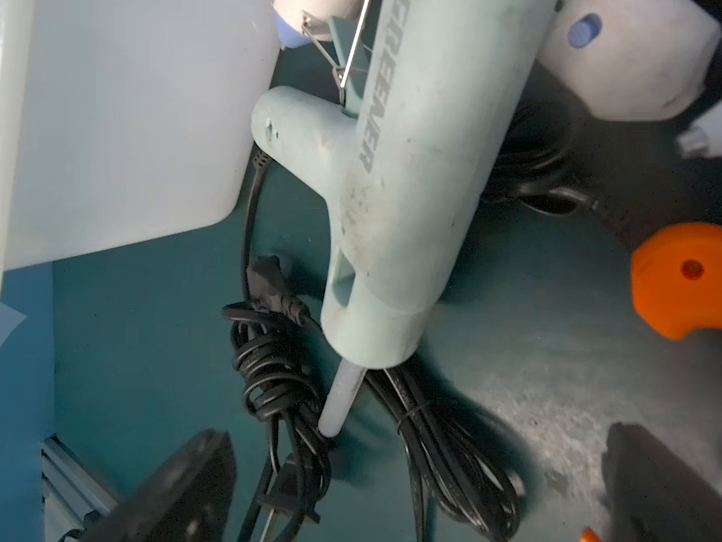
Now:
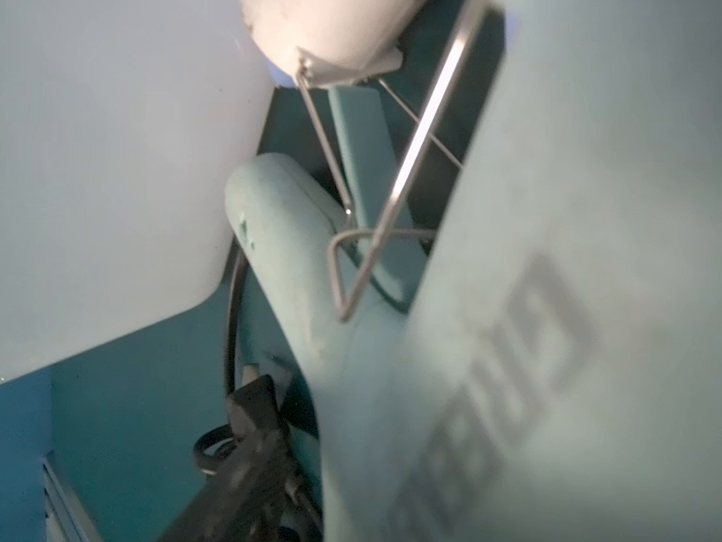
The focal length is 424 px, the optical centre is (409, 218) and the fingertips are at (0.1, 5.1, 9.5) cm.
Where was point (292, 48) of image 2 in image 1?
[298, 11]
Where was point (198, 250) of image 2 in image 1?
[222, 169]
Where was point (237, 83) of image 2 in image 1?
[253, 46]
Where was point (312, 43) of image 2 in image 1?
[310, 7]
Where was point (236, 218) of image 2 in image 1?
[261, 126]
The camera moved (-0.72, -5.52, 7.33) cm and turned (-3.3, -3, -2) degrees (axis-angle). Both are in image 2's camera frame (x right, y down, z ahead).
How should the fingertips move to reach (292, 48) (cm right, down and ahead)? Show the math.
Same point in image 1: (298, 11)
Lens distortion: small, but non-square pixels can throw off triangulation
Depth ≈ 10.5 cm
Right of the camera ≈ -2.9 cm
Down from the camera ≈ -3.9 cm
Offset = (right, down, depth) - fingertips = (-2.9, -3.9, 10.5) - (0.1, 5.1, 9.5) = (-3.0, -9.0, 1.0) cm
Between the fingers? no
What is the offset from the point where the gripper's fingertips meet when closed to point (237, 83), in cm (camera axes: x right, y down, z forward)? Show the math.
Same point in image 1: (253, 46)
Lens distortion: small, but non-square pixels can throw off triangulation
Depth ≈ 14.8 cm
Right of the camera ≈ -6.0 cm
Down from the camera ≈ -4.4 cm
Offset = (right, down, depth) - fingertips = (-6.0, -4.4, 14.8) - (0.1, 5.1, 9.5) = (-6.1, -9.5, 5.3) cm
Between the fingers? no
